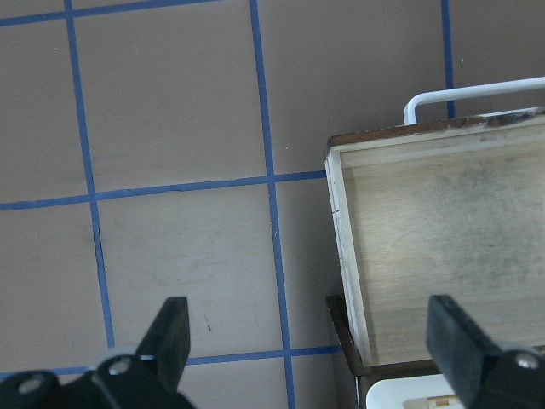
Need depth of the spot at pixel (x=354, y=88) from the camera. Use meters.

The camera is 0.52 meters from the spot at pixel (x=354, y=88).

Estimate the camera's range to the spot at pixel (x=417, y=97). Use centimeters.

38 centimeters from the camera.

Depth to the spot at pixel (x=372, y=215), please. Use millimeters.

Somewhere near 414 millimeters.

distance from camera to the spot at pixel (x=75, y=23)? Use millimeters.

515 millimeters.

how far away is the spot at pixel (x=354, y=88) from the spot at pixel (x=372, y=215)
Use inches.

About 8 inches, straight-line.

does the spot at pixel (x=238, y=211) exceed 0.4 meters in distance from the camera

Yes.

